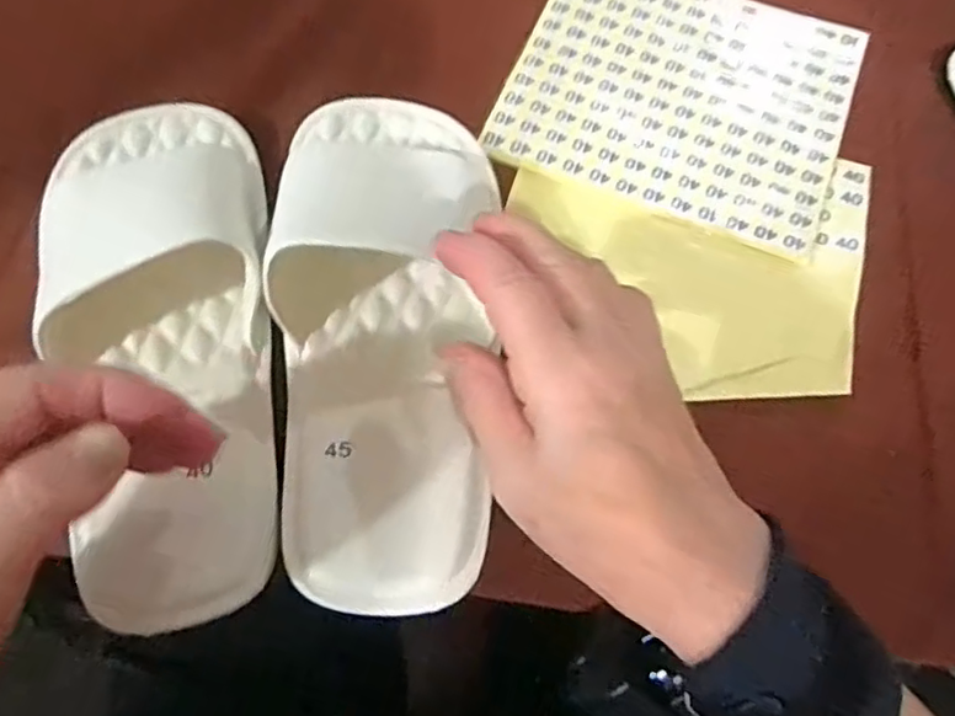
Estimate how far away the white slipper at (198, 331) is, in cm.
30.6
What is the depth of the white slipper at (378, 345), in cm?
30.8
